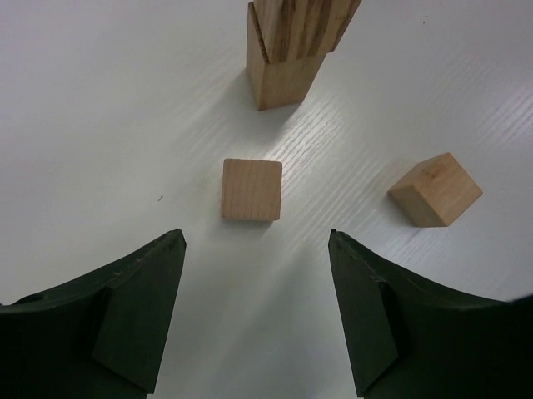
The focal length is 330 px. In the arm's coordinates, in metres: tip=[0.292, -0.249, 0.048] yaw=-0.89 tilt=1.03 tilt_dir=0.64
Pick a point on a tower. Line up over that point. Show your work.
Tower: pixel (287, 62)
Spot straight below the gripper: (252, 242)
Offset right in the image ≈ 0.014 m
Offset up in the image ≈ 0.078 m
Image right, in the arm's axes = (cos(yaw), sin(yaw)) = (cos(-0.89), sin(-0.89)) = (0.629, -0.777)
Image up, in the arm's axes = (-sin(yaw), cos(yaw)) = (0.777, 0.629)
Move = offset right * image right + offset up * image up = 0.014 * (0.629, -0.777) + 0.078 * (0.777, 0.629) = (0.069, 0.038) m
New position = tip + move = (0.292, -0.249) + (0.069, 0.038) = (0.361, -0.211) m
Distance to move = sqrt(0.069^2 + 0.038^2) = 0.079 m
Lined up already (within 0.02 m)? 0.079 >= 0.02, so no
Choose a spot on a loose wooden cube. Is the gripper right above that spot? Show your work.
Loose wooden cube: pixel (251, 189)
Spot straight below the gripper: (252, 242)
Offset right in the image ≈ -0.001 m
Offset up in the image ≈ 0.025 m
Image right, in the arm's axes = (cos(yaw), sin(yaw)) = (cos(-0.89), sin(-0.89)) = (0.629, -0.777)
Image up, in the arm's axes = (-sin(yaw), cos(yaw)) = (0.777, 0.629)
Move = offset right * image right + offset up * image up = -0.001 * (0.629, -0.777) + 0.025 * (0.777, 0.629) = (0.019, 0.017) m
New position = tip + move = (0.292, -0.249) + (0.019, 0.017) = (0.311, -0.232) m
Distance to move = sqrt(0.019^2 + 0.017^2) = 0.025 m
Lined up (within 0.02 m)? 0.025 >= 0.02, so no
